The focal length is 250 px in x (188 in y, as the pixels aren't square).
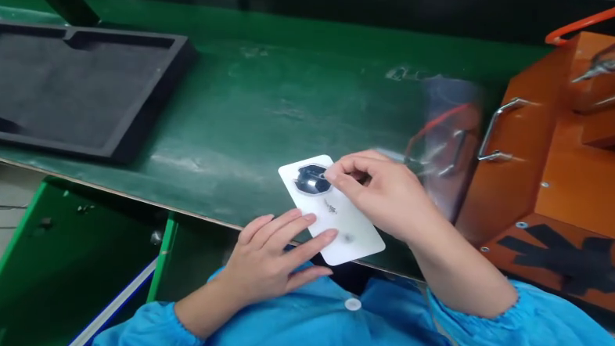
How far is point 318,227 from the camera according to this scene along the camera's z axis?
0.320 meters

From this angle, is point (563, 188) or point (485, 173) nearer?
point (563, 188)

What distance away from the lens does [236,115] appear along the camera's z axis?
14.20 inches

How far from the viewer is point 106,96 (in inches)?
12.97

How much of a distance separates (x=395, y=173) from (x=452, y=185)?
17.9cm

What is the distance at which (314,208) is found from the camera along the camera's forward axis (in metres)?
0.327

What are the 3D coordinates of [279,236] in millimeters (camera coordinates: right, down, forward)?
(-34, 96, 296)

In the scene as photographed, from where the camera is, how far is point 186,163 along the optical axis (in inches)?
13.00

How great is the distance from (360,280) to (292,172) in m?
0.246

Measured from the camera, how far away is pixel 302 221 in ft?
1.008

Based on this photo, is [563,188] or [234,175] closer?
[563,188]

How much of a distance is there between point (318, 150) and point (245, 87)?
18.1 cm

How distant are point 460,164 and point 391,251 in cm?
19.0

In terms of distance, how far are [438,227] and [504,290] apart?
74mm

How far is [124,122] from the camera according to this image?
30.5cm

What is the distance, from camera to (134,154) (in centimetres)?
33.1

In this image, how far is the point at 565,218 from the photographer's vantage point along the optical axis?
23.9cm

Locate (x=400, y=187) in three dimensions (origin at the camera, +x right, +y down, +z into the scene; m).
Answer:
(0.080, 0.016, 0.239)

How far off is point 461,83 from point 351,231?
1.135 ft

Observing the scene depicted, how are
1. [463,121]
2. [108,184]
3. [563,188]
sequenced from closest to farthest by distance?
1. [563,188]
2. [108,184]
3. [463,121]

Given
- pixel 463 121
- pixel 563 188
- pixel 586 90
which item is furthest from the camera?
pixel 463 121

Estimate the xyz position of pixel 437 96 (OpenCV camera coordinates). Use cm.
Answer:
(19.2, -15.5, 39.8)
